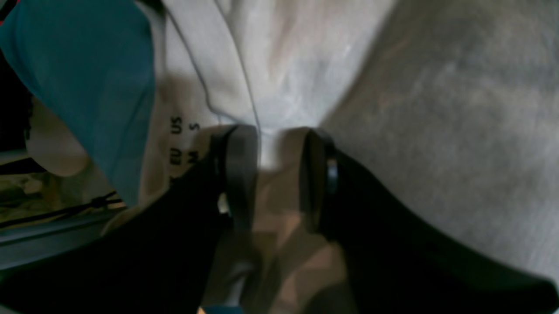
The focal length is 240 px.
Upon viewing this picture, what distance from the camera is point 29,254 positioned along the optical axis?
0.730 ft

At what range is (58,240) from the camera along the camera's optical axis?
24.1 centimetres

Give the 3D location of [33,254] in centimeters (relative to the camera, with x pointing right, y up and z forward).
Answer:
(-23.6, -9.3, 22.5)

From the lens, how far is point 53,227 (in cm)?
25.1

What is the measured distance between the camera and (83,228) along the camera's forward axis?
0.856 feet

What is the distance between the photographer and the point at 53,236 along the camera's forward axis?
0.24m

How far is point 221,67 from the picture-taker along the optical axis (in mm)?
111

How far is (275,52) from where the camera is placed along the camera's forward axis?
0.11 m

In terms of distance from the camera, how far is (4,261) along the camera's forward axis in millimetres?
210

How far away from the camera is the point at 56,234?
246 millimetres
